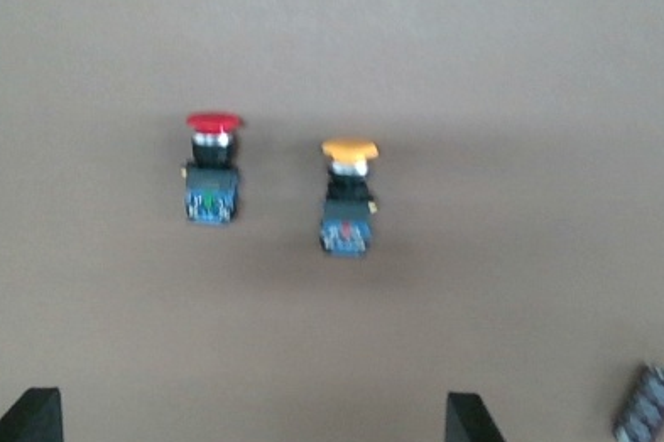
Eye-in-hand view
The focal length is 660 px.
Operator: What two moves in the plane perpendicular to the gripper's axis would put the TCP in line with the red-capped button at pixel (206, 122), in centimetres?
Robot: 5.4 cm to the left, 5.9 cm up
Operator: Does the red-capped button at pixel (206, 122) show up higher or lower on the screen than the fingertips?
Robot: higher
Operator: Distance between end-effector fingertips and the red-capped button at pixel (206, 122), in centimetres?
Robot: 31.9 cm
